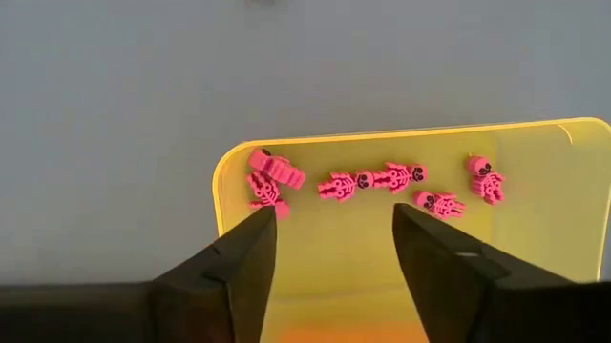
Prompt: Sideways, where's the translucent pale-yellow plastic tray at pixel [535, 199] compared to the fingertips? No need to be exact. Write numbers in words.
Response: right: one hundred twenty-eight millimetres

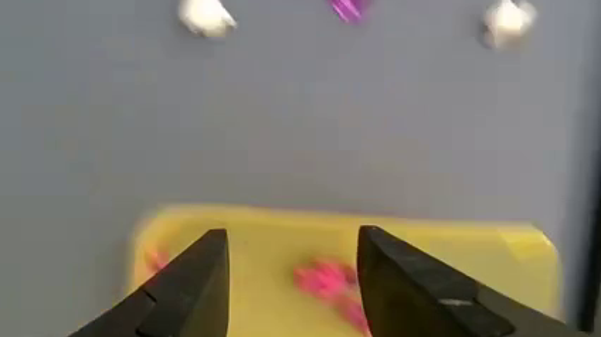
Prompt: Sideways, where's the yellow tray at pixel [503, 264] compared to the fingertips? No need to be exact. Write numbers in words.
Response: right: one hundred twenty-two millimetres

